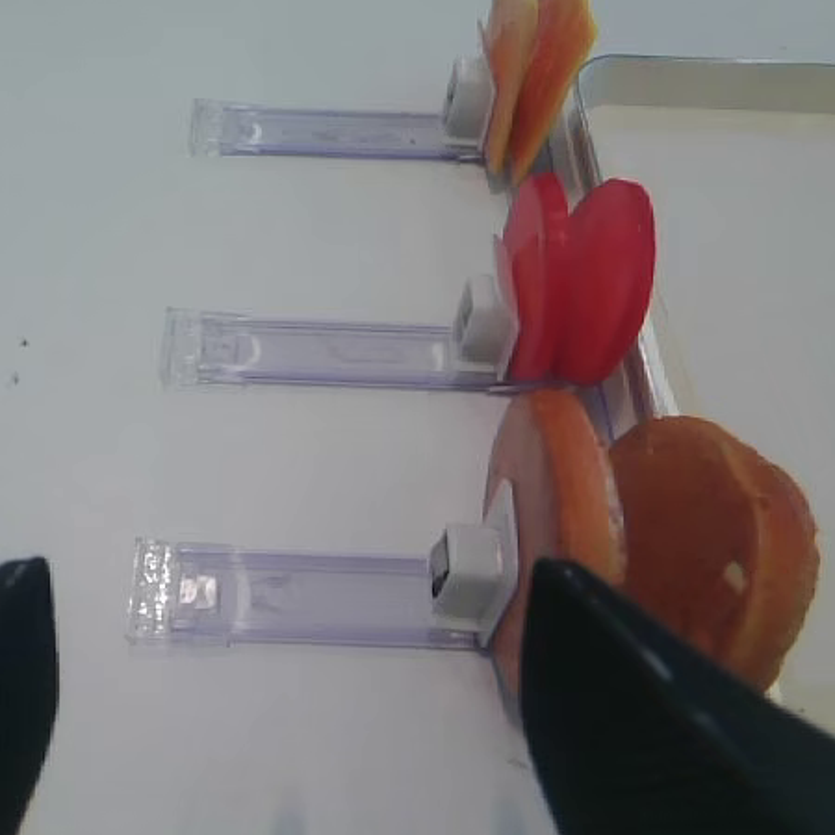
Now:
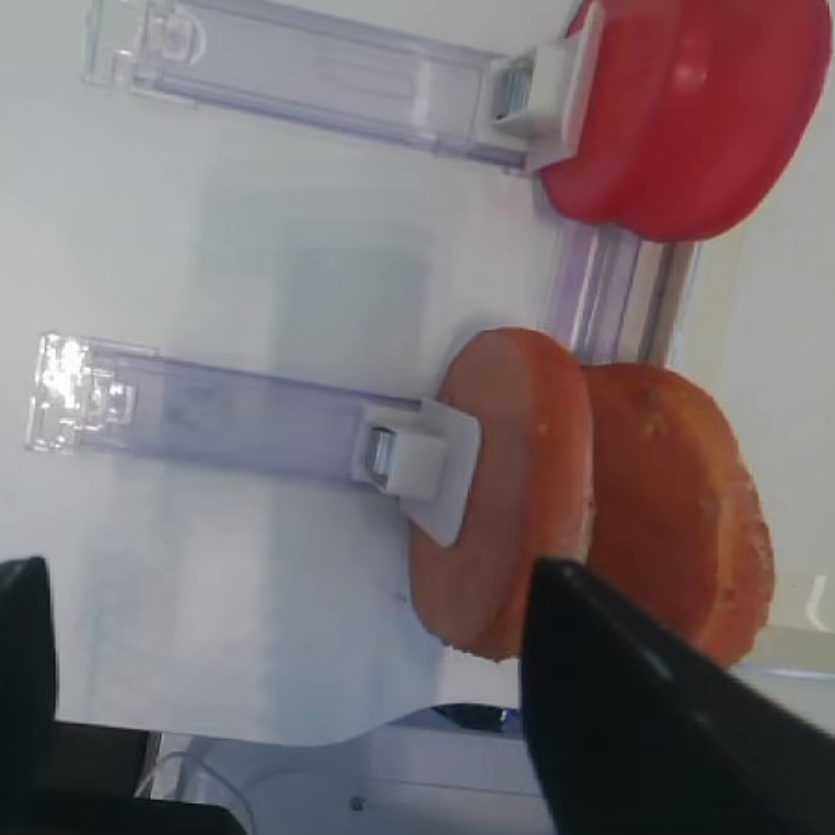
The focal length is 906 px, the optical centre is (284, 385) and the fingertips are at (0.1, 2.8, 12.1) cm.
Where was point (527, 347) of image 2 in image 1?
[532, 411]
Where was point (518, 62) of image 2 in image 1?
[463, 297]
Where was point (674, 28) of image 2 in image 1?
[543, 235]
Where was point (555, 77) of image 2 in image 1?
[488, 289]
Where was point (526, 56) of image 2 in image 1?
[465, 288]
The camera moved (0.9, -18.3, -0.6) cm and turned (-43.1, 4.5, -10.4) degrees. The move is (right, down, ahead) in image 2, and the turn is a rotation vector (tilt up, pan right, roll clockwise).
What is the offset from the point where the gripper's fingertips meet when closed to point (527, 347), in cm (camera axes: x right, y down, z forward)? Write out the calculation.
Match in image 1: (532, 411)
Lens distortion: small
With the camera's turn undone = (532, 411) rotated by (43.1, -4.5, 10.4) degrees = (581, -340)
Disparity in y = -340 - 347 = -687 px
Pixels from centre = -340 - 385 = -725 px
Depth = (focal length * move down - pixels from centre * move ahead) / disparity = (906 * (-18.3) - (-725) * (-0.6)) / (-687) = (-16579.8 - 435) / (-687) = -17014.8 / (-687) = 24.8 cm
Right of the camera = (x - centre x) * depth / focal length = (527 - 284) * 24.8 / 906 = 6.7 cm
Down from the camera = (y - centre y) * depth / focal length = (347 - 385) * 24.8 / 906 = -1.0 cm
From the fingertips = (right, down, depth) - fingertips = (6.7, -1.0, 24.8) - (0.1, 2.8, 12.1) = (6.6, -3.8, 12.7) cm
Between the fingers? no
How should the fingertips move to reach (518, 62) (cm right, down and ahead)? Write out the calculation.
Match in image 1: (463, 297)
Lens distortion: small
With the camera's turn undone = (463, 297) rotated by (43.1, -4.5, 10.4) degrees = (555, -571)
Disparity in y = -571 - 62 = -633 px
Pixels from centre = -571 - 385 = -956 px
Depth = (focal length * move down - pixels from centre * move ahead) / disparity = (906 * (-18.3) - (-956) * (-0.6)) / (-633) = (-16579.8 - 573.6) / (-633) = -17153.4 / (-633) = 27.1 cm
Right of the camera = (x - centre x) * depth / focal length = (518 - 284) * 27.1 / 906 = 7.0 cm
Down from the camera = (y - centre y) * depth / focal length = (62 - 385) * 27.1 / 906 = -9.7 cm
From the fingertips = (right, down, depth) - fingertips = (7.0, -9.7, 27.1) - (0.1, 2.8, 12.1) = (6.9, -12.5, 15.0) cm
Between the fingers? no
